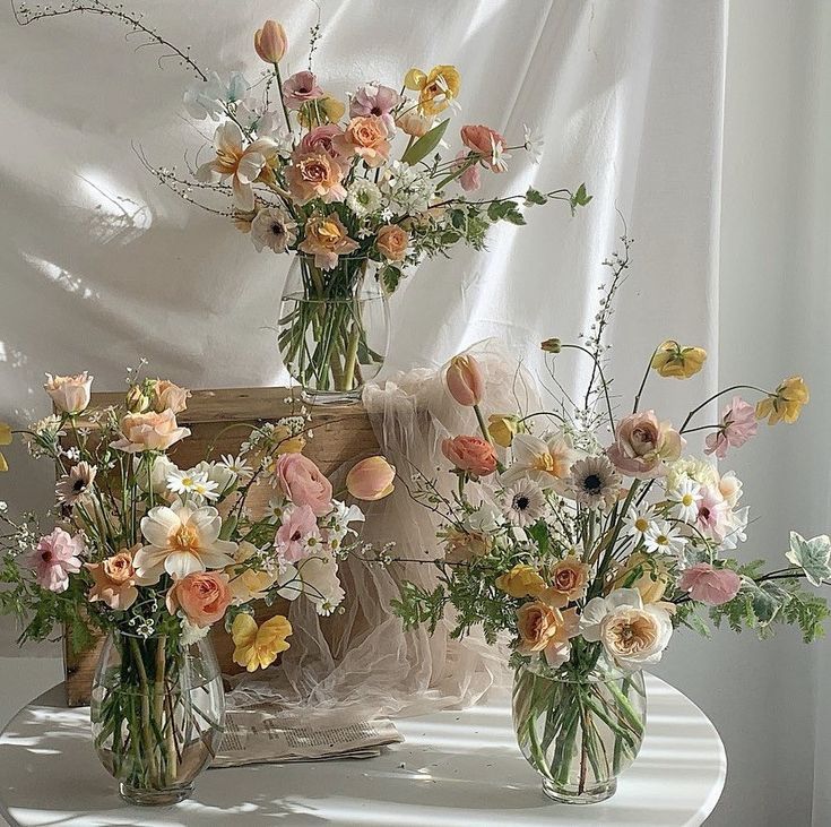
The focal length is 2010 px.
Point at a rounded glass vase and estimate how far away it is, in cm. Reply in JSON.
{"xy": [156, 715], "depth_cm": 230.4}
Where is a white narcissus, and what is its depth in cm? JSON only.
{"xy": [182, 542], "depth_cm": 217.5}
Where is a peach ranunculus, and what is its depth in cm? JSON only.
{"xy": [645, 446], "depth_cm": 217.0}
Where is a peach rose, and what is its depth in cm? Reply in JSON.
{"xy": [149, 432], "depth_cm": 221.9}
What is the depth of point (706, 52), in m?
2.995
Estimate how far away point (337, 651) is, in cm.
274.5
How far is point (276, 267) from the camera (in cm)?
294.3
